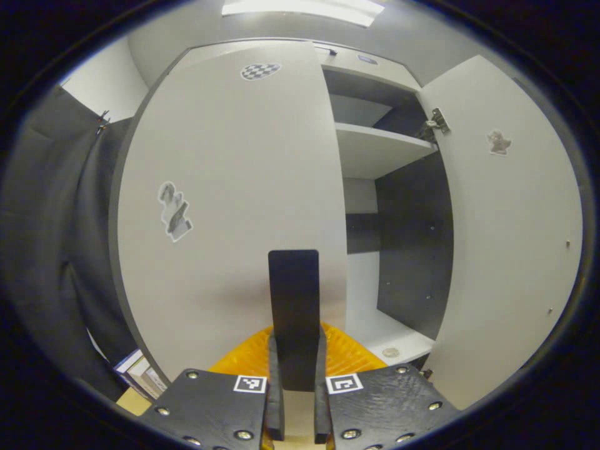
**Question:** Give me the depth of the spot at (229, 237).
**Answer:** 6.2 inches.

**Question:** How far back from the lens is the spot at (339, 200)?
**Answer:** 6.9 inches.

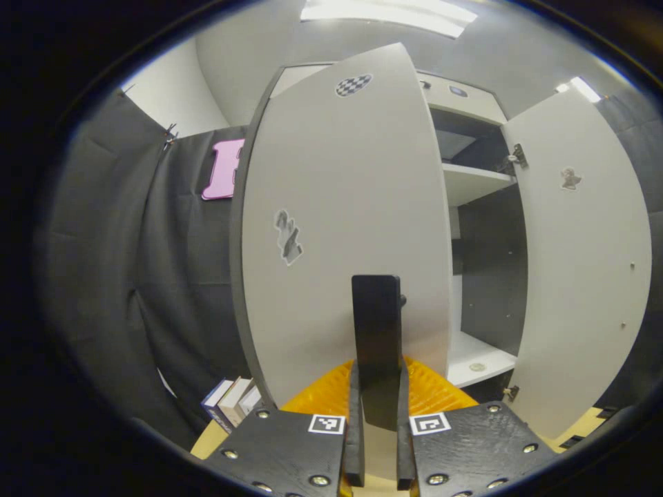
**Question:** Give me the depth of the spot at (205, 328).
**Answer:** 8.0 inches.

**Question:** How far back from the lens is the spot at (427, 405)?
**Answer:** 2.3 inches.

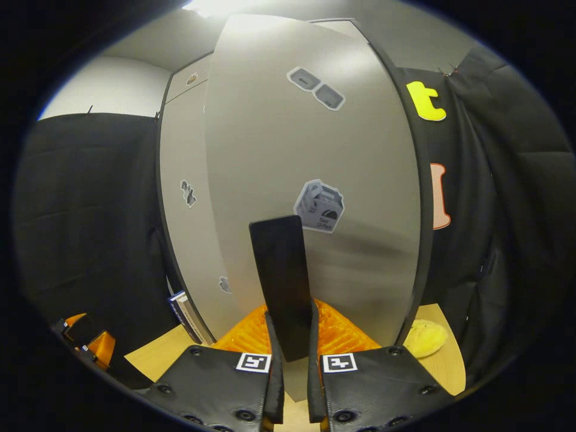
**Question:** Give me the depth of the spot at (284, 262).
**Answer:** 5.0 inches.

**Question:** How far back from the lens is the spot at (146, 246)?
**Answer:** 19.1 inches.

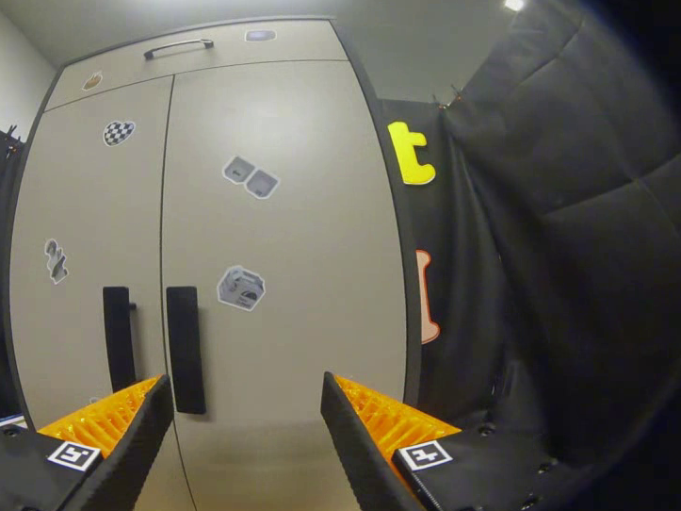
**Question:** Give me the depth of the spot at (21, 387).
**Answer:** 7.6 inches.

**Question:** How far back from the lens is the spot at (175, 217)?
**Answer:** 11.0 inches.

